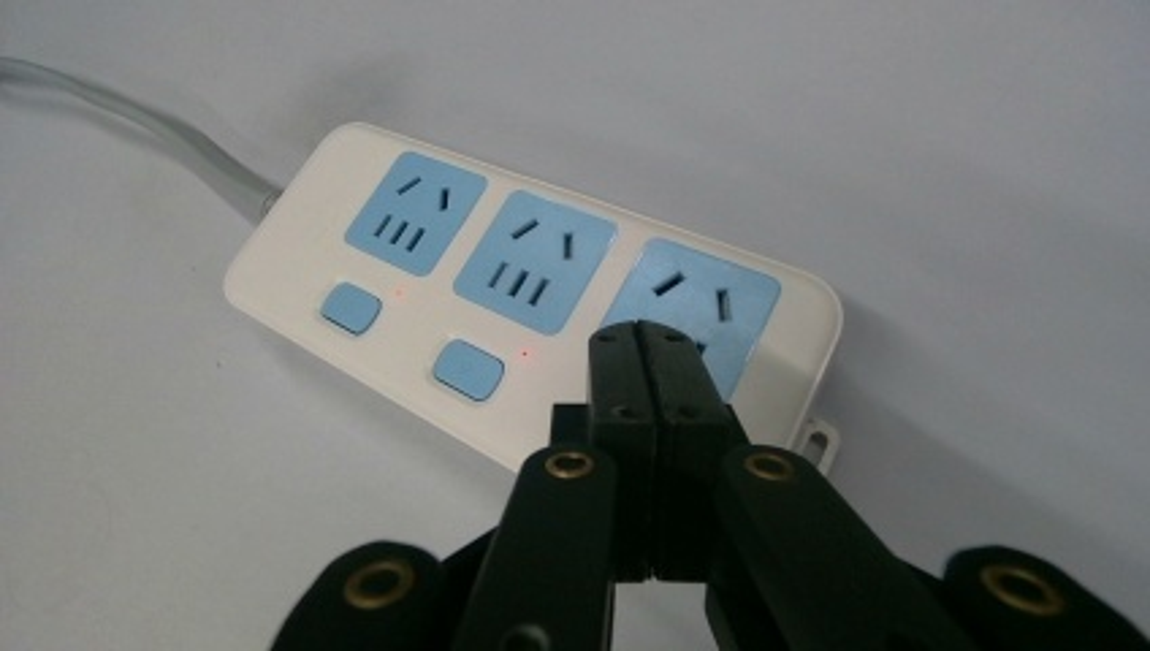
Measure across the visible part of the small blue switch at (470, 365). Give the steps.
Actual size ≈ 1.1 cm
Edge pixels: (459, 390), (479, 348)
Apparent size = sqrt((479 - 459)^2 + (390 - 348)^2) = 47 px
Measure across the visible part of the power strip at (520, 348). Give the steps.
Actual size ≈ 7.1 cm
Edge pixels: (485, 455), (573, 193)
Apparent size = sqrt((573 - 485)^2 + (455 - 193)^2) = 276 px
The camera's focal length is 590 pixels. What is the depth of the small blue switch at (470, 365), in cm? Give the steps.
Distance = focal length * actual size / apparent size = 590 * 1.1 / 47 = 13.8 cm
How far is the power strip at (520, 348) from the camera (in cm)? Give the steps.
Distance = focal length * actual size / apparent size = 590 * 7.1 / 276 = 15.2 cm
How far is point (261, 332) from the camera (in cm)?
20.0
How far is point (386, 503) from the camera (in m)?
0.164
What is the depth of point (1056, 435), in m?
0.132
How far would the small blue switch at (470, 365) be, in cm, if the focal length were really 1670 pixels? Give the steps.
Distance = focal length * actual size / apparent size = 1670 * 1.1 / 47 = 39.1 cm
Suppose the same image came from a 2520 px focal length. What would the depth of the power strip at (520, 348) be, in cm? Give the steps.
Distance = focal length * actual size / apparent size = 2520 * 7.1 / 276 = 64.8 cm
